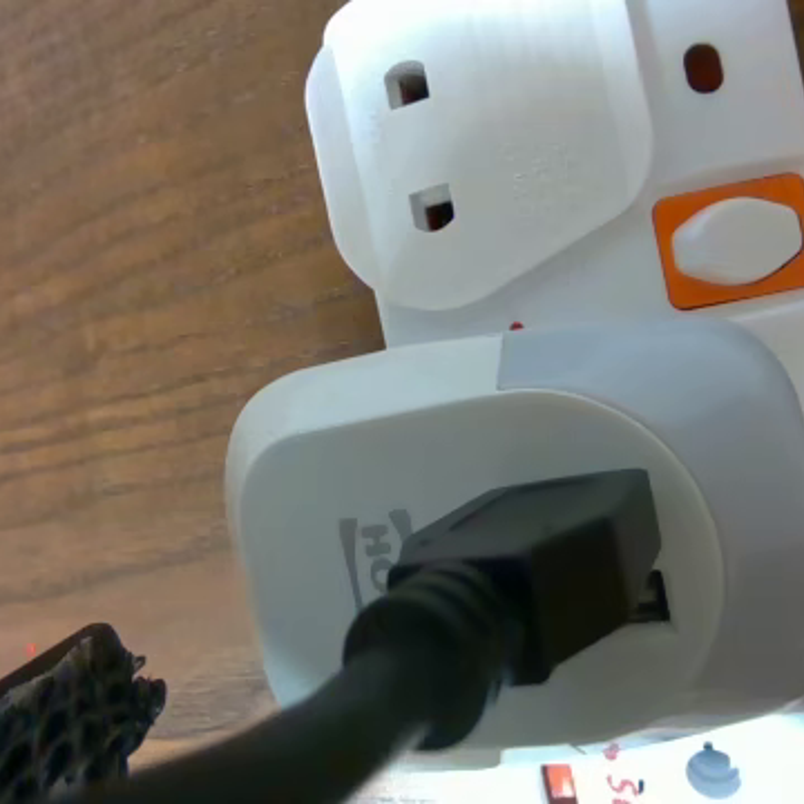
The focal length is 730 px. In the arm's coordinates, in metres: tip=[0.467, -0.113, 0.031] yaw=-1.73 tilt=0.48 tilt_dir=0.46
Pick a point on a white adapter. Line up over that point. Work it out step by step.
White adapter: pixel (387, 434)
Where the gripper would land: (518, 576)
Gap right in the picture ~ -0.001 m
Gap up in the picture ~ 0.032 m
Picture right, in the arm's axes = (cos(yaw), sin(yaw)) = (cos(-1.73), sin(-1.73)) = (-0.159, -0.987)
Picture up, in the arm's axes = (-sin(yaw), cos(yaw)) = (0.987, -0.159)
Move = gap right * picture right + gap up * picture up = -0.001 * (-0.159, -0.987) + 0.032 * (0.987, -0.159) = (0.032, -0.004) m
New position = tip + move = (0.467, -0.113) + (0.032, -0.004) = (0.499, -0.117) m
Length of the move = sqrt(0.032**2 + (-0.004)**2) = 0.032 m
Lined up before moving (within 0.02 m)? 0.032 >= 0.02, so no
